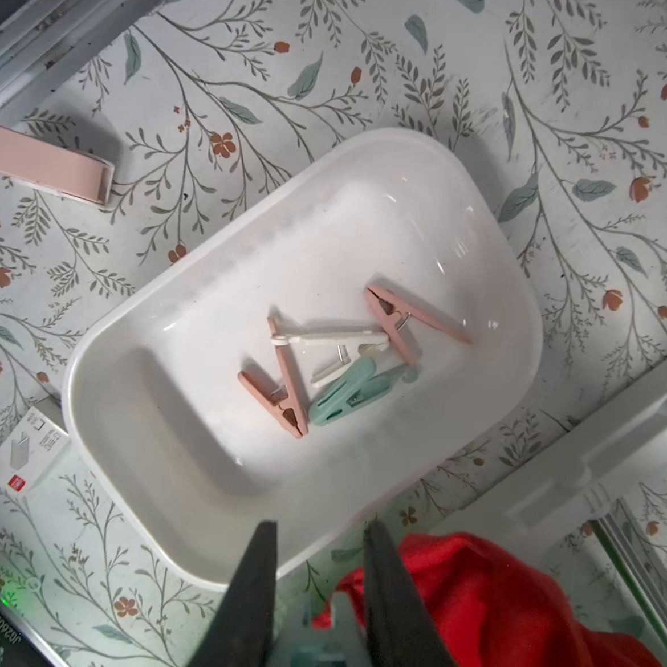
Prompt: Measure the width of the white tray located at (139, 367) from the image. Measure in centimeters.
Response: 16.1 centimetres

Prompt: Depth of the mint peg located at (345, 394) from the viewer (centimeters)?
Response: 24.9 centimetres

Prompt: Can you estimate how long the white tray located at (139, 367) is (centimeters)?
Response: 24.1 centimetres

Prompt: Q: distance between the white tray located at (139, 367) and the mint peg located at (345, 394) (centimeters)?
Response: 13.6 centimetres

